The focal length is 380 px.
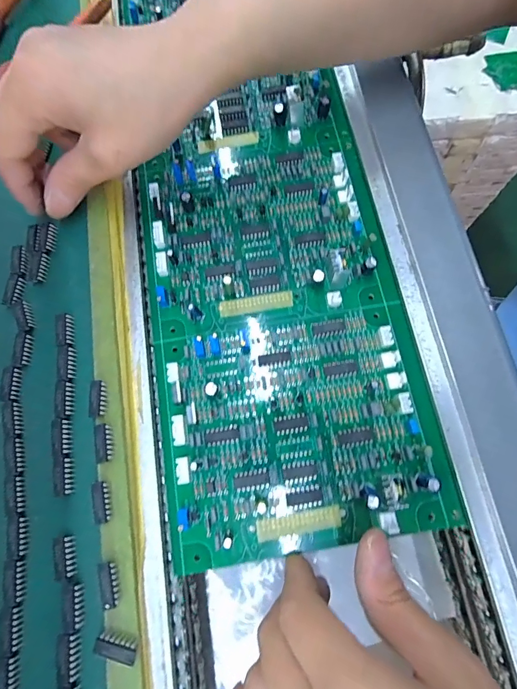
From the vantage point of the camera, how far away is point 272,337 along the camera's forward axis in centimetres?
22.4

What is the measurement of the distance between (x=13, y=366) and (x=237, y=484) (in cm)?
13.9

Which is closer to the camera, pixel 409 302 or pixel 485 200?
pixel 409 302

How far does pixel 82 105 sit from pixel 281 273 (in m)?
0.130

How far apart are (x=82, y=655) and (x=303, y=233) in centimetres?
24.3

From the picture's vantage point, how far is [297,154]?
25.6cm

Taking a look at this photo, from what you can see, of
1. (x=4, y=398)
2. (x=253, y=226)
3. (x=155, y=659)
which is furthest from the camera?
(x=253, y=226)

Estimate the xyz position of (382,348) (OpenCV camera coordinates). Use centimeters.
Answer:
(7.1, 0.2, 21.8)

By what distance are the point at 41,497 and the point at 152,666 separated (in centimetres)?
9.4

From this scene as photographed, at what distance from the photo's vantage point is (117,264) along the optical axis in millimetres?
227

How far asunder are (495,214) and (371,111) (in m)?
1.134

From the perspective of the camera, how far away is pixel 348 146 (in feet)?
0.857

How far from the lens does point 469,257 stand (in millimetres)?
223

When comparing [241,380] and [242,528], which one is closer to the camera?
[242,528]

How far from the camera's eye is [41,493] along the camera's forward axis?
19.3 centimetres

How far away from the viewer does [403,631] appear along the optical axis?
141mm

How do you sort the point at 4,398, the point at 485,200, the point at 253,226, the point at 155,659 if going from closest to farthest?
the point at 155,659
the point at 4,398
the point at 253,226
the point at 485,200

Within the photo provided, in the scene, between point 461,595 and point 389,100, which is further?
point 389,100

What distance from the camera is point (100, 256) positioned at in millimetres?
226

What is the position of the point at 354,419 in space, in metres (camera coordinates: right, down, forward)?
(0.052, 0.041, 0.208)

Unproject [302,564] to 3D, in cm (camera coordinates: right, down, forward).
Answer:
(2.1, 10.4, 18.1)

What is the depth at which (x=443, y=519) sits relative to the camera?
19.3 centimetres
